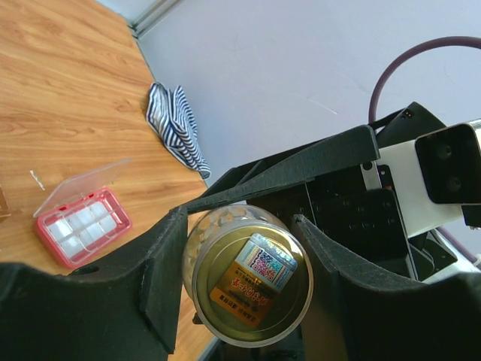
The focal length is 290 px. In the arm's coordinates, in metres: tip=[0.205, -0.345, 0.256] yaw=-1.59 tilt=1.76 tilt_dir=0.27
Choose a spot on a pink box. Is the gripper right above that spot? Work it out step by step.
Pink box: at (83, 226)
Spot straight below the gripper: left of the picture
Offset right in the picture ≈ -0.003 m
Offset up in the picture ≈ 0.148 m
Picture right, in the arm's axes = (cos(yaw), sin(yaw)) = (cos(-1.59), sin(-1.59)) = (-0.019, -1.000)
Picture up, in the arm's axes = (-sin(yaw), cos(yaw)) = (1.000, -0.019)
Move = offset right × picture right + offset up × picture up = -0.003 × (-0.019, -1.000) + 0.148 × (1.000, -0.019) = (0.148, 0.000) m
New position = tip + move = (0.205, -0.345) + (0.148, 0.000) = (0.353, -0.345) m
Distance to move = √(0.148² + 0.000²) = 0.148 m
Lined up (within 0.02 m)? 0.148 ≥ 0.02, so no
